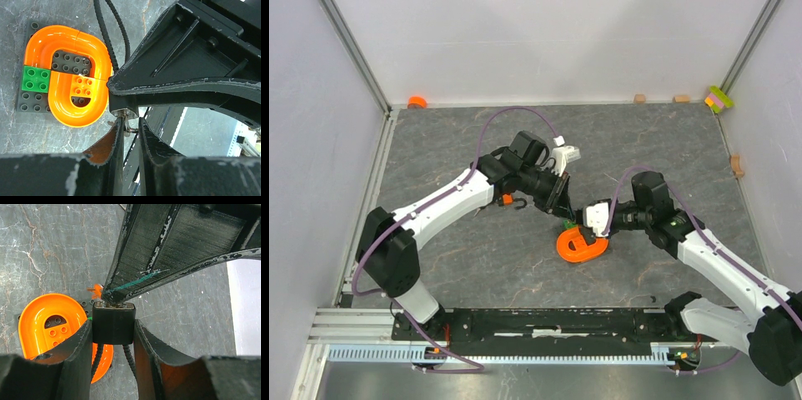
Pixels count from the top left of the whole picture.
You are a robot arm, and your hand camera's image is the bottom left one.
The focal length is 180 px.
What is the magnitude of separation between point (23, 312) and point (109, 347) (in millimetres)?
139

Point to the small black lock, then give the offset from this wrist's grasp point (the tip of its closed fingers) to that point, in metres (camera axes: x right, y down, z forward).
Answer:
(113, 313), offset (0.001, -0.009, -0.018)

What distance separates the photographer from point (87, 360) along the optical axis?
0.331 ft

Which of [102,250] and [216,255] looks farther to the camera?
[102,250]

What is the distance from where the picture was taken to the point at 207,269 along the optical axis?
0.548 meters

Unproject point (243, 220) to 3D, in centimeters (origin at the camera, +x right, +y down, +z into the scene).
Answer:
(5.5, -4.0, 9.0)

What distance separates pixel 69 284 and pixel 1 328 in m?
0.118

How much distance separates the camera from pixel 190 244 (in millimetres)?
100

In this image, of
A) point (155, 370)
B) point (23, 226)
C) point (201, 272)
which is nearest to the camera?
point (155, 370)

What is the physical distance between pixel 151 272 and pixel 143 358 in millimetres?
51

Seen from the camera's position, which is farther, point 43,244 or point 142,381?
point 43,244

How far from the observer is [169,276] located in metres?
0.107

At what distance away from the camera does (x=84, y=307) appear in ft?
0.947

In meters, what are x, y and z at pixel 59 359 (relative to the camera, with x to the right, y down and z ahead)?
(-0.028, 0.023, 0.068)

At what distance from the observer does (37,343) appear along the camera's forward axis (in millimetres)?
224

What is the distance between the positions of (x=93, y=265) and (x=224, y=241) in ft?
0.855

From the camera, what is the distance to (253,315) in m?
0.569

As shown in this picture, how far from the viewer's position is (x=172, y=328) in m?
0.417
